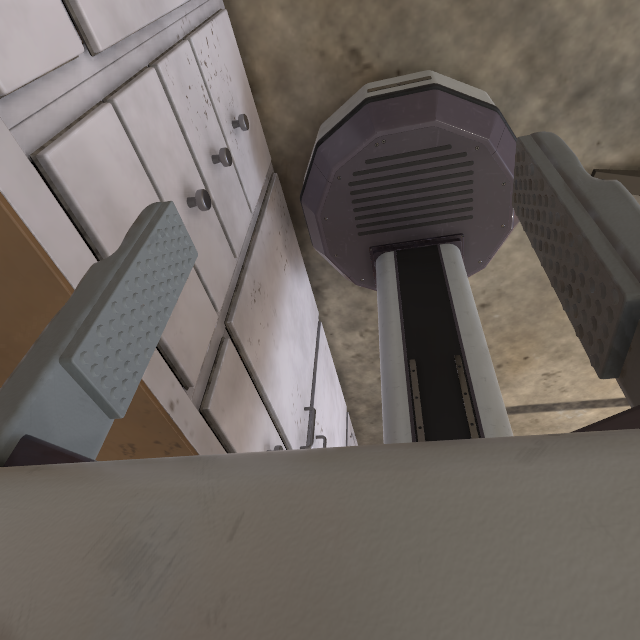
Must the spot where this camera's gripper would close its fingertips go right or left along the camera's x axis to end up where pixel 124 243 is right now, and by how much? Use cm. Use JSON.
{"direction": "left", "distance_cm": 6.2}

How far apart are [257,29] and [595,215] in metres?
1.156

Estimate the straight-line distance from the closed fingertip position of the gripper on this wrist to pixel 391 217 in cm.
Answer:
94.9

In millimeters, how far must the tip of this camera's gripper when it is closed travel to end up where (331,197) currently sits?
921

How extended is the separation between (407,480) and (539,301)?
5.409ft

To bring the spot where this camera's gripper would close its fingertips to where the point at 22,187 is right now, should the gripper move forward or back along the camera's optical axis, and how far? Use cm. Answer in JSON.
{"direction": "forward", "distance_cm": 22.2}

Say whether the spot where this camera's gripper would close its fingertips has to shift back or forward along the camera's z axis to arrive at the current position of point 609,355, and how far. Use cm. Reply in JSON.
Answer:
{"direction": "back", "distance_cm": 5.9}

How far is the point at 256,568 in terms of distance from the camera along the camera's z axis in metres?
0.042

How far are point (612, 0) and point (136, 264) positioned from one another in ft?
4.126

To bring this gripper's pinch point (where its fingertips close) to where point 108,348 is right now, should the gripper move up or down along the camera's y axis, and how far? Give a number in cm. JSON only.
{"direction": "down", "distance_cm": 4.4}

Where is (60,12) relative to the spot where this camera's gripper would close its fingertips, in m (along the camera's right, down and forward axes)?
(-0.264, -0.269, 0.302)

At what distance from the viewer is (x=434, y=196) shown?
100.8 cm

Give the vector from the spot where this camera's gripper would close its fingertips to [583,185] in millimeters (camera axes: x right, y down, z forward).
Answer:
(52, 8, -44)

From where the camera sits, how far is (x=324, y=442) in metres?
1.278

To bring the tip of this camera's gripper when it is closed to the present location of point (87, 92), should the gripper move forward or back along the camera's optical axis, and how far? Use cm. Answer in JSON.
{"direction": "forward", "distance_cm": 35.5}

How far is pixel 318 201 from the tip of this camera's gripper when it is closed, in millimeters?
935

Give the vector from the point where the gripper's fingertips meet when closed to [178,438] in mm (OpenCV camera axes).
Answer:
(-183, 186, 417)

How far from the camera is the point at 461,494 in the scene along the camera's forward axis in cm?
4.3

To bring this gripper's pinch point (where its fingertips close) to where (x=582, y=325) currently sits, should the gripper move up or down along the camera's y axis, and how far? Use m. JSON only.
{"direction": "down", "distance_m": 0.038}

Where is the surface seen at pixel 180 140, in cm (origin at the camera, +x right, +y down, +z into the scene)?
(-21.0, -27.0, 66.9)
